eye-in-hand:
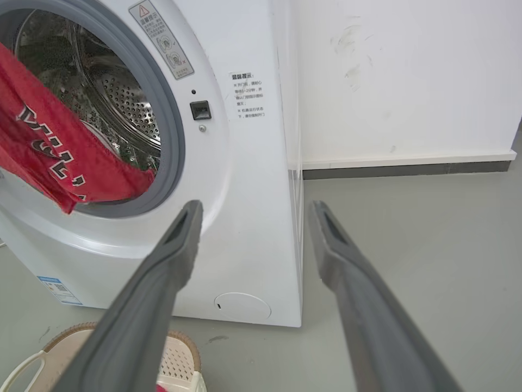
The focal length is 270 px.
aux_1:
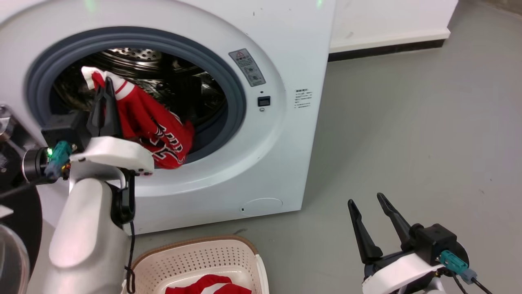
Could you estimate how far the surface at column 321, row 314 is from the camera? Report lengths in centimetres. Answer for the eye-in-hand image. 59.8 centimeters
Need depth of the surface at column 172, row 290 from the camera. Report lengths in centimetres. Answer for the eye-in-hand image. 7.8 centimeters
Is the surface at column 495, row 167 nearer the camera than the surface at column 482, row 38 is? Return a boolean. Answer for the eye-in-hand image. false
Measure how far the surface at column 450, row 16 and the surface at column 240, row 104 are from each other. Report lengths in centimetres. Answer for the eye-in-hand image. 73.4 centimeters
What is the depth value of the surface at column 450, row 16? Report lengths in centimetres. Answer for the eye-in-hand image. 67.3 centimeters
